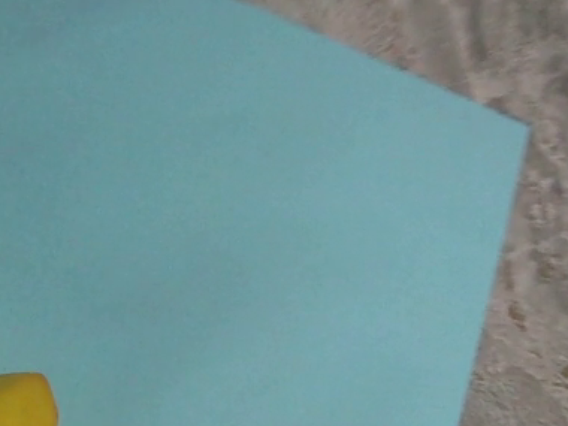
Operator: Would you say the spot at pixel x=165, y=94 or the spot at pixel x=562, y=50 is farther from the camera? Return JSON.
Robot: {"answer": "spot at pixel x=562, y=50"}
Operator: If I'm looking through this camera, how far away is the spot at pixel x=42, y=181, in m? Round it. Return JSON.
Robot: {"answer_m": 0.14}
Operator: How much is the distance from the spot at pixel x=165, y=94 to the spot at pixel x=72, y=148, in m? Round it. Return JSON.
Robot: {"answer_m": 0.03}
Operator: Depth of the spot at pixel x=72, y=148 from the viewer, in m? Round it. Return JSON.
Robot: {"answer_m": 0.15}
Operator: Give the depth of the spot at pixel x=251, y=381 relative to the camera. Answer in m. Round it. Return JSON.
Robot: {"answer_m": 0.17}
